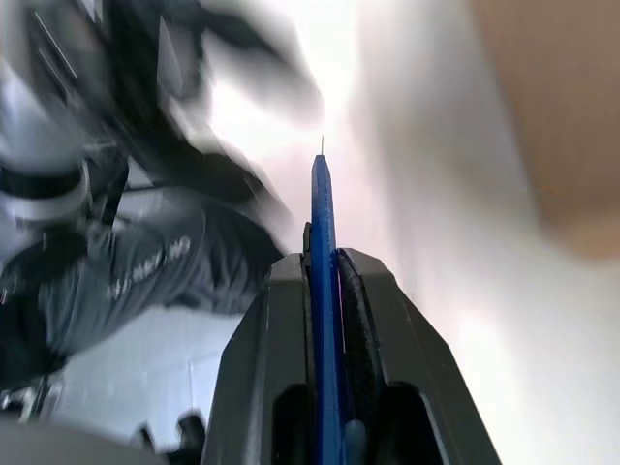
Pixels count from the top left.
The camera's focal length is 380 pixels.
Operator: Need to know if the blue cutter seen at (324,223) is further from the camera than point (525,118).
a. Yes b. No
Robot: b.
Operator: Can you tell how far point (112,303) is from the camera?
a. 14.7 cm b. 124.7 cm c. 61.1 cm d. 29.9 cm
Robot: c.
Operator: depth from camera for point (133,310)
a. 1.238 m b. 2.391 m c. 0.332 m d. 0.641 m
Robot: d.
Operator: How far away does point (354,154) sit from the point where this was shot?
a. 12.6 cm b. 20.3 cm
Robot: b.
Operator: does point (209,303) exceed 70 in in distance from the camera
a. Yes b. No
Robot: b.
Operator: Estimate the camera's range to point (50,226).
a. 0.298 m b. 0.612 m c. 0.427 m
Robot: a.
